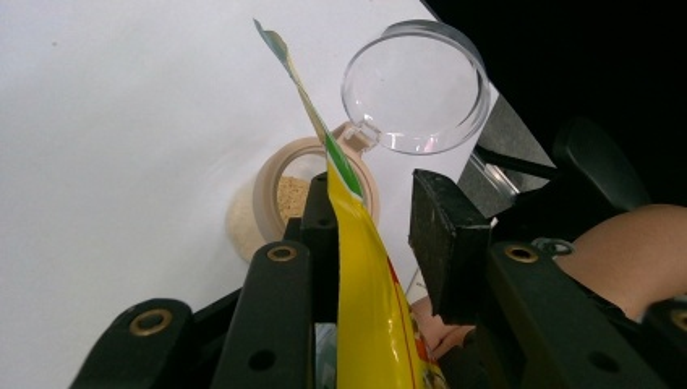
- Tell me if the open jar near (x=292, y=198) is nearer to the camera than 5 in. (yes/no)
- No.
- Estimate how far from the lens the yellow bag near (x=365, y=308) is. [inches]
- 2.9 in.
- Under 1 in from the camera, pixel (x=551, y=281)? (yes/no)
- No.
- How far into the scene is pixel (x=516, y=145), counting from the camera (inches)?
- 60.2 in.
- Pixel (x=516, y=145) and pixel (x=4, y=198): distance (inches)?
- 64.8 in.
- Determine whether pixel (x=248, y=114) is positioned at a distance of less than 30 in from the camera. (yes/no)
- Yes.
